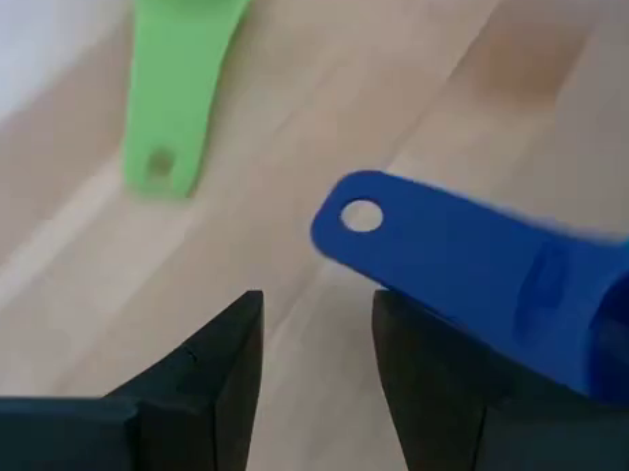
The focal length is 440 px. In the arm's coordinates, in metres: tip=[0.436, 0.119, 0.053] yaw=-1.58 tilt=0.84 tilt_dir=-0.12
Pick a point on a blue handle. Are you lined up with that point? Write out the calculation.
Blue handle: at (435, 260)
Going straight down, the gripper lands at: (288, 351)
Error right in the picture ≈ 0.026 m
Error up in the picture ≈ 0.007 m
Picture right, in the arm's axes = (cos(yaw), sin(yaw)) = (cos(-1.58), sin(-1.58)) = (-0.009, -1.000)
Picture up, in the arm's axes = (-sin(yaw), cos(yaw)) = (1.000, -0.009)
Move = error right × picture right + error up × picture up = 0.026 × (-0.009, -1.000) + 0.007 × (1.000, -0.009) = (0.007, -0.026) m
Goal = tip + move = (0.436, 0.119) + (0.007, -0.026) = (0.443, 0.093) m
Length of the move = √(0.007² + (-0.026)²) = 0.027 m
Lined up (within 0.02 m)? 0.027 ≥ 0.02, so no
